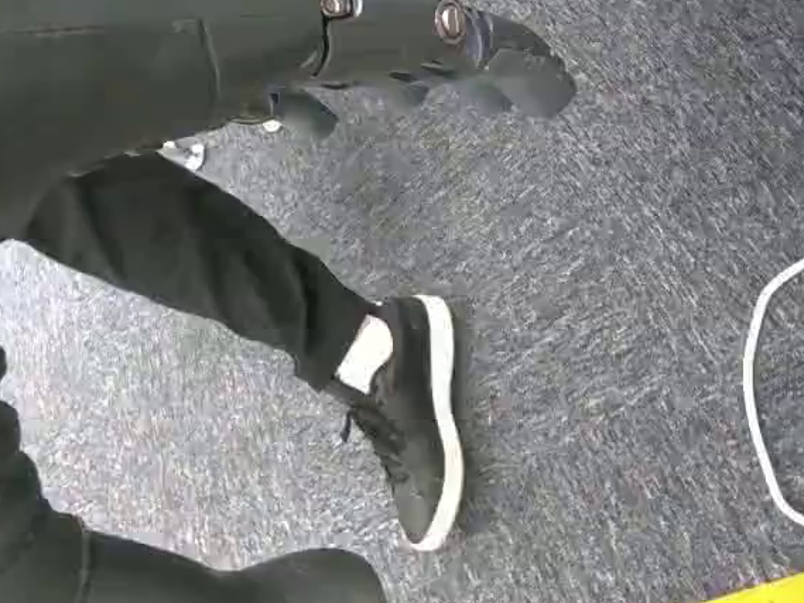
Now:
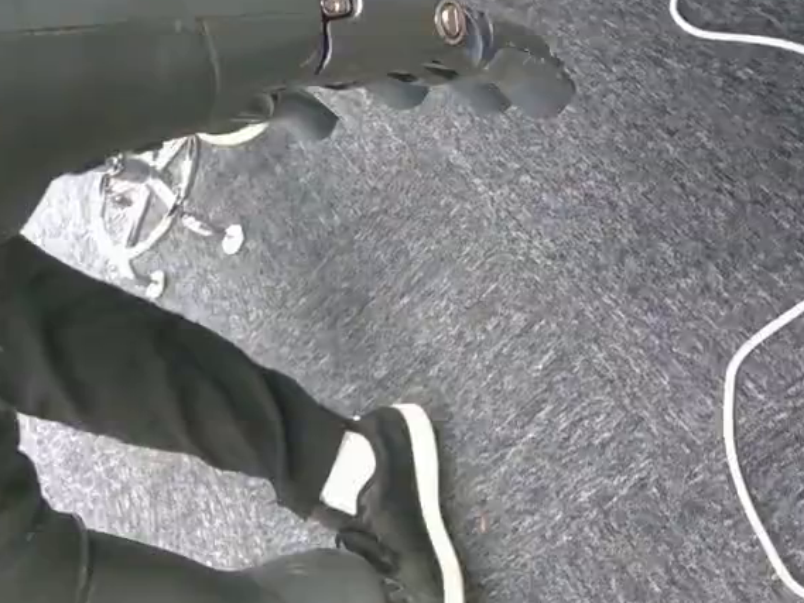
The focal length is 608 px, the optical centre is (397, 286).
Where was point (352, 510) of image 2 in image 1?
[365, 388]
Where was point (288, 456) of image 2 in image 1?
[309, 334]
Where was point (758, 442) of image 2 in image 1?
[778, 370]
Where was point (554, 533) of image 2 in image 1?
[558, 433]
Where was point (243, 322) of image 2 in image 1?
[278, 202]
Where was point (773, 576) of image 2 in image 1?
[766, 497]
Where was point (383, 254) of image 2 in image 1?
[423, 145]
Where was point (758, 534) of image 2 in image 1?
[759, 457]
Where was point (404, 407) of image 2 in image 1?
[427, 298]
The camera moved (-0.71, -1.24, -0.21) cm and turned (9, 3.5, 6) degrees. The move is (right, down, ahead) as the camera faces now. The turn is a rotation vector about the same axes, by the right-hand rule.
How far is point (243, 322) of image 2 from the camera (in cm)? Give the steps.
Match in image 1: (278, 202)
Lens distortion: small
Without the rotation = (278, 202) rotated by (-9, -3.5, -6) degrees = (237, 312)
Shift in y = 312 - 322 = -10 px
Pixels from centre = 312 - 286 = 26 px
Depth = (focal length * move down - pixels from centre * move ahead) / shift = (608 * (-1.24) - 26 * (-0.21)) / (-10) = (-753.92 - (-5.46)) / (-10) = -748.46 / (-10) = 74.8 cm
